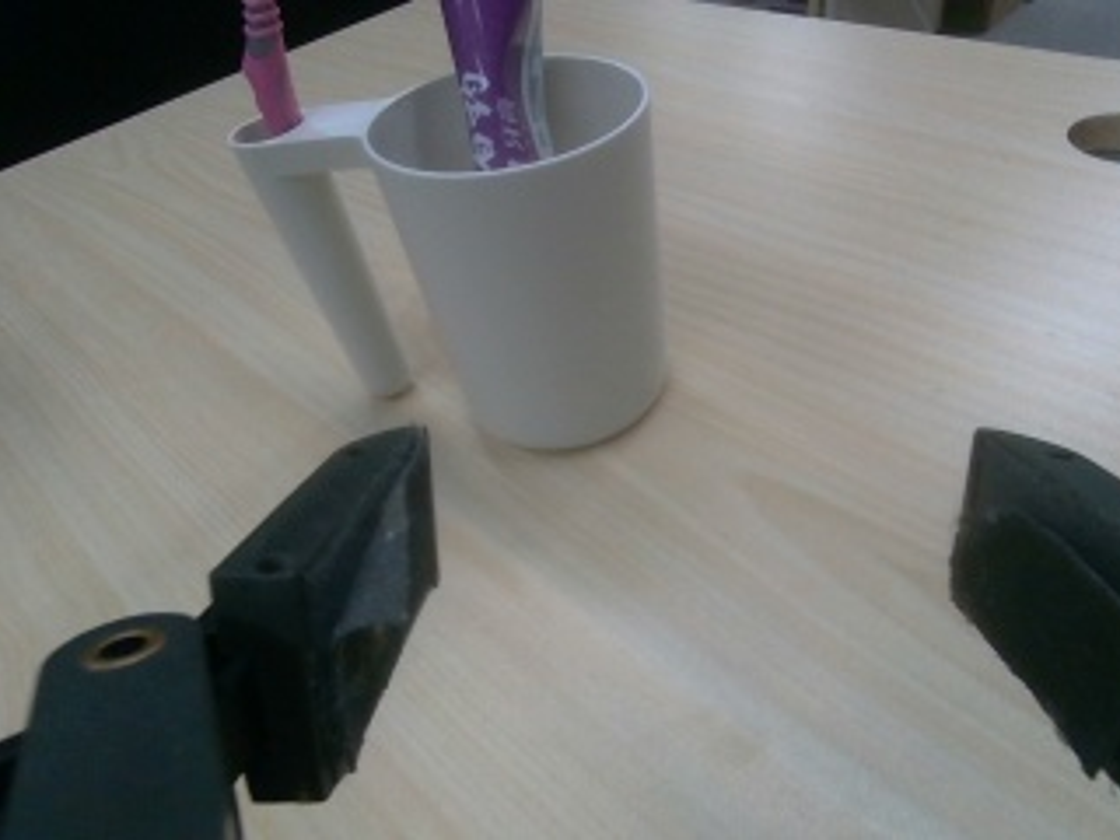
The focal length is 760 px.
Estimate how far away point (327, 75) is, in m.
0.521
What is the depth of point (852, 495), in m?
0.219
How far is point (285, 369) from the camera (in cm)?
29.5
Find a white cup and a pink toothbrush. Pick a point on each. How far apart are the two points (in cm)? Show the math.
White cup: at (540, 264), depth ≈ 19.3 cm
Pink toothbrush: at (264, 57), depth ≈ 19.6 cm
Offset in the image plane ≈ 9.0 cm
Depth offset = 19.6 - 19.3 = 0.3 cm
Total distance = sqrt(offset in the image plane^2 + depth offset^2) = sqrt(9.0^2 + 0.3^2) = 9.0 cm
